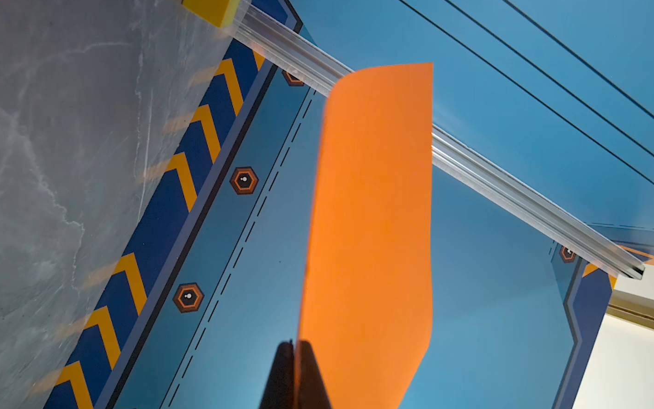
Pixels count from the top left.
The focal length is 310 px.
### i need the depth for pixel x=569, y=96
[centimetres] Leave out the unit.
37.9

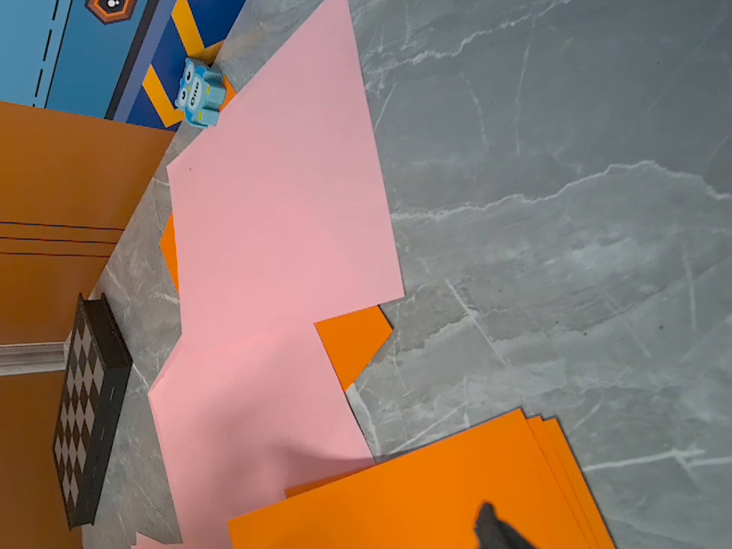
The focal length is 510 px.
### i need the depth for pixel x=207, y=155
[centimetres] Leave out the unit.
49.2

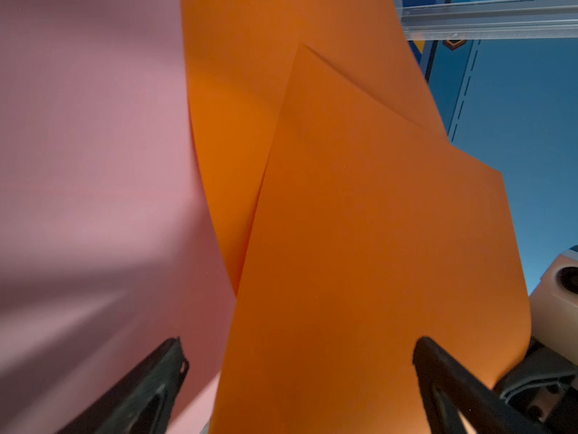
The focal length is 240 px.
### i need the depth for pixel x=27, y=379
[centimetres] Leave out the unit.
7.9

